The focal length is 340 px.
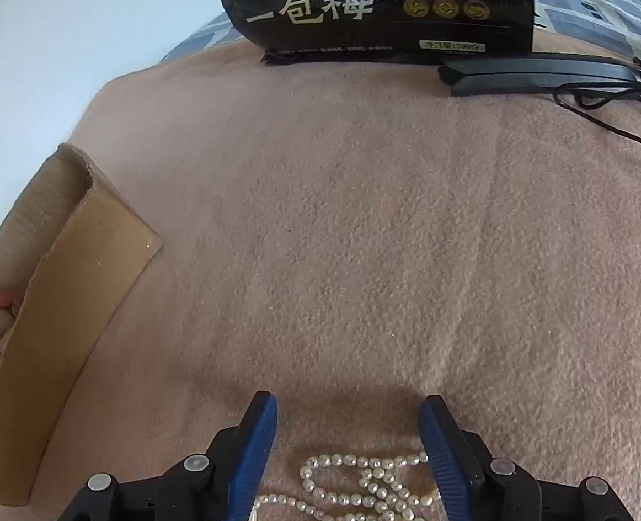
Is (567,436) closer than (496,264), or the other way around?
(567,436)

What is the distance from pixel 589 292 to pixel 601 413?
0.051m

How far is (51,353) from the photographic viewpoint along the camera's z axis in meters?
0.145

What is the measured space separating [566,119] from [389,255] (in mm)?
151

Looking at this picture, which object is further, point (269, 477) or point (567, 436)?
point (269, 477)

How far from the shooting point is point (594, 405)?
8.7 cm

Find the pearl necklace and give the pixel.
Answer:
[367, 501]

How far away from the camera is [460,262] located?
5.23 inches

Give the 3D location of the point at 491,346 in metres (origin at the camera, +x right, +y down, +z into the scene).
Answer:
(0.064, 0.031, 0.113)

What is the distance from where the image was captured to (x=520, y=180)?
145 millimetres

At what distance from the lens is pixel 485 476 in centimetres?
6.4

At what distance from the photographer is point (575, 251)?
0.119 metres

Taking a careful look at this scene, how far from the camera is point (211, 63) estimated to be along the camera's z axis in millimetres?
327

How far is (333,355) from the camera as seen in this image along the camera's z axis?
5.09 inches

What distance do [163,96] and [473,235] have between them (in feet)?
1.166

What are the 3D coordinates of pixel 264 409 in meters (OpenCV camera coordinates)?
(-0.019, 0.048, 0.103)

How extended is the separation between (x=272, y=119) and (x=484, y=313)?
188 millimetres

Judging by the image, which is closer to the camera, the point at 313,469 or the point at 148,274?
the point at 313,469
